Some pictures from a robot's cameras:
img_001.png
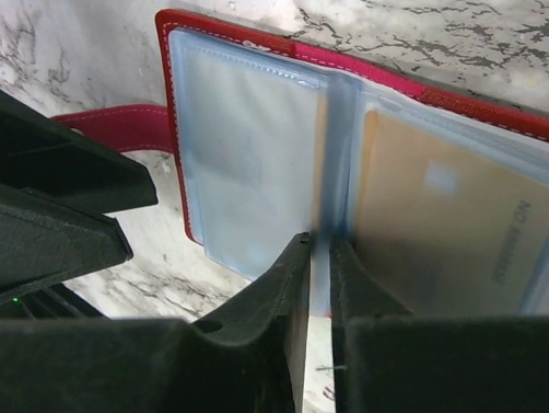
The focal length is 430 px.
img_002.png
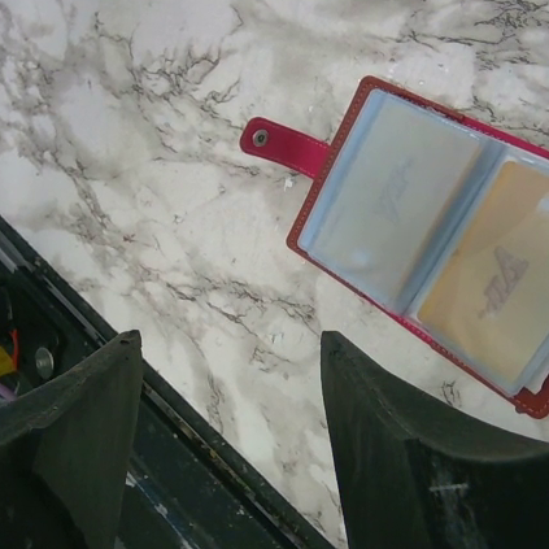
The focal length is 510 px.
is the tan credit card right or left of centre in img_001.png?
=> right
